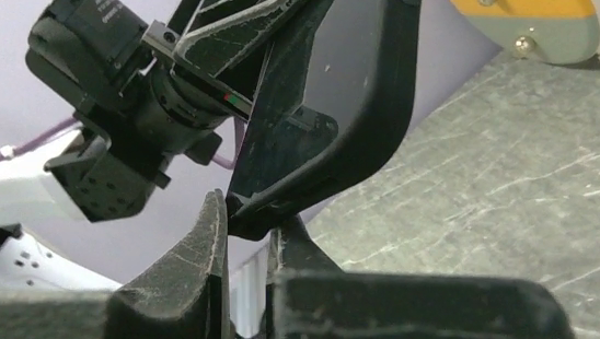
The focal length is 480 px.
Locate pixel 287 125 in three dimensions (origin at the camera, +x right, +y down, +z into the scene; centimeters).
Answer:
(-0.4, -1.2, 12.9)

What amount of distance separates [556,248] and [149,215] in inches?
23.22

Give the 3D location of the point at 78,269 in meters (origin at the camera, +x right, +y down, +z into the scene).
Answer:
(-0.232, 0.104, 0.490)

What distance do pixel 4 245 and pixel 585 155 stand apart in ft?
1.868

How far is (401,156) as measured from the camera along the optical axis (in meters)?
0.707

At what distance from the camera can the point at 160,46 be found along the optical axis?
212 mm

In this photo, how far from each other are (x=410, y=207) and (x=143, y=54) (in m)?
0.434

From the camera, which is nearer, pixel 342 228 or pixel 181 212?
pixel 342 228

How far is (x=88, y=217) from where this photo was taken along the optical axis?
0.346m

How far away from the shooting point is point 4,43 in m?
0.640

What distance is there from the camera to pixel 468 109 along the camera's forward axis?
66.1cm

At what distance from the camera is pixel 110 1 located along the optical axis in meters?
0.257

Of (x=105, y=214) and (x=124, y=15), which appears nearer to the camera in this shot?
(x=124, y=15)

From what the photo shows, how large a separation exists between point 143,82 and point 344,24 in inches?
6.88

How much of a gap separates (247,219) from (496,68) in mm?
649

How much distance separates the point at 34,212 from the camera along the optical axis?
0.362 meters

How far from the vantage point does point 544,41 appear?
0.532 m

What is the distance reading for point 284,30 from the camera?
0.175m

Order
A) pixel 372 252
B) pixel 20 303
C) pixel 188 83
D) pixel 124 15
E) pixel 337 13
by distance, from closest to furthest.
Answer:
pixel 20 303 < pixel 337 13 < pixel 188 83 < pixel 124 15 < pixel 372 252

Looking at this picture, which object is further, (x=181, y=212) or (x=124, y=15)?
(x=181, y=212)

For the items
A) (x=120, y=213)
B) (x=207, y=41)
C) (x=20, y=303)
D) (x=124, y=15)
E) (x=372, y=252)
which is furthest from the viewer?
(x=372, y=252)

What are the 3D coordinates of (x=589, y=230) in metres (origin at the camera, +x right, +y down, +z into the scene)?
(0.246, 0.051, 0.414)

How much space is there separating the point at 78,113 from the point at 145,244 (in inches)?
21.98
